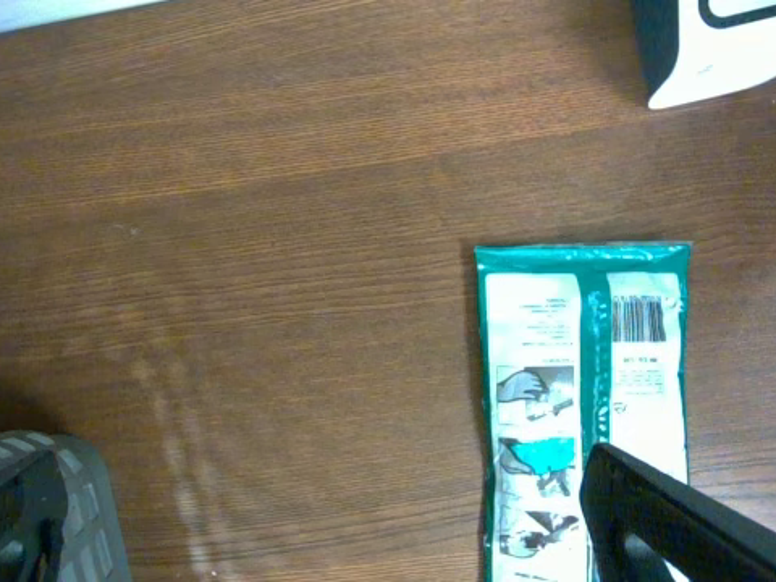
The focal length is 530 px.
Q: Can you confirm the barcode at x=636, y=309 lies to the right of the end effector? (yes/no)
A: yes
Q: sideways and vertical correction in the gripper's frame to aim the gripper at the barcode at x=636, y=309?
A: right: 8.1 inches, then down: 3.6 inches
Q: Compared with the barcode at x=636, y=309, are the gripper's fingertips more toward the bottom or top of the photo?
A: bottom
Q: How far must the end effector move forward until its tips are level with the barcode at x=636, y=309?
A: approx. 9.3 inches
